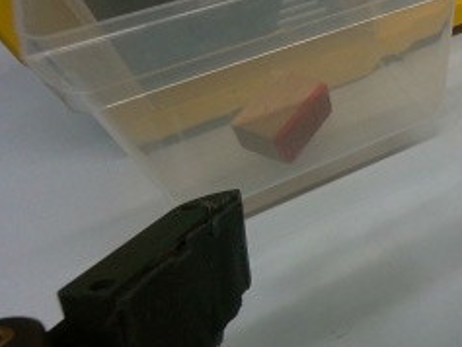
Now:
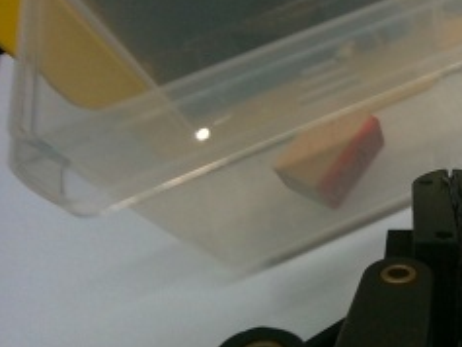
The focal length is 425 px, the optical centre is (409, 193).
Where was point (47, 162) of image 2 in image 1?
[40, 61]
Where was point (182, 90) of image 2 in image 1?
[170, 7]
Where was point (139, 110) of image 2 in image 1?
[131, 21]
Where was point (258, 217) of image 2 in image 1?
[215, 164]
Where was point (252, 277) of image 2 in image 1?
hidden
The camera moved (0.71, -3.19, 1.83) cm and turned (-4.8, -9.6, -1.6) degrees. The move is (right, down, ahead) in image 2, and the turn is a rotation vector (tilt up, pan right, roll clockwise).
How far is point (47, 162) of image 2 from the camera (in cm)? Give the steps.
In image 1: (40, 61)
Lens distortion: small
Without the rotation = (40, 61) rotated by (4.8, 9.6, 1.6) degrees = (146, 30)
Disparity in y = 30 − 162 = -132 px
Pixels from centre = 30 − 193 = -163 px
Depth = (focal length × move down − pixels from centre × move ahead) / disparity = (425 × (-3.19) − (-163) × 1.83) / (-132) = (-1355.75 − (-298.29)) / (-132) = -1057.46 / (-132) = 8.0 cm
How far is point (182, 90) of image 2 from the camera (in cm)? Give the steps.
In image 1: (170, 7)
Lens distortion: small
Without the rotation = (170, 7) rotated by (4.8, 9.6, 1.6) degrees = (254, -27)
Disparity in y = -27 − 90 = -117 px
Pixels from centre = -27 − 193 = -220 px
Depth = (focal length × move down − pixels from centre × move ahead) / disparity = (425 × (-3.19) − (-220) × 1.83) / (-117) = (-1355.75 − (-402.6)) / (-117) = -953.15 / (-117) = 8.1 cm
